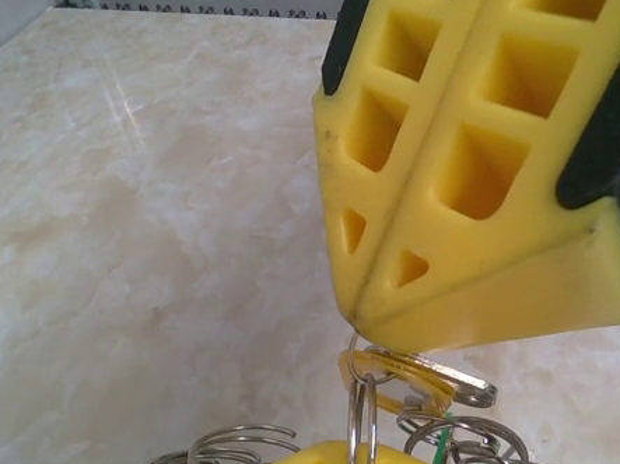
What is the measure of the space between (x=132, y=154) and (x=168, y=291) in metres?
0.16

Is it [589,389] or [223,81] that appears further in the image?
[223,81]

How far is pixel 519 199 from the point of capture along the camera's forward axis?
6.0 cm

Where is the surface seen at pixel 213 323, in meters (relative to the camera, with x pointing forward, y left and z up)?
(0.320, 0.055, -0.053)

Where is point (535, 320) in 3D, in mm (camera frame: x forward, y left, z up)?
(71, -30, -12)

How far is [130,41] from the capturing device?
596 mm

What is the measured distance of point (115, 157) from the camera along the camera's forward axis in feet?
1.48

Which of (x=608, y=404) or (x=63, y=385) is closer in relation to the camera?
(x=608, y=404)

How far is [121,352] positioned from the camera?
1.028 feet

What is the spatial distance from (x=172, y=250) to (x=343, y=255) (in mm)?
300

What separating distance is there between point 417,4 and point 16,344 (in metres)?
0.33

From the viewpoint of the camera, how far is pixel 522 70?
0.07 meters

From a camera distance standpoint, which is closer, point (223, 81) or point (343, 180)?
point (343, 180)

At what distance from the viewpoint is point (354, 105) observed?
82 millimetres

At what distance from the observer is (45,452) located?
27.6 cm

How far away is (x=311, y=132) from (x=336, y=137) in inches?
14.33

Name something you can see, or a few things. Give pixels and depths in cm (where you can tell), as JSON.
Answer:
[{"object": "yellow key", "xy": [393, 382]}, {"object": "yellow-tagged key", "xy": [430, 376]}, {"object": "marble table", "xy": [121, 239], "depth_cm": 38.1}, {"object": "keyring", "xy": [235, 452]}]

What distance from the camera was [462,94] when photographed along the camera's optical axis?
0.07 m
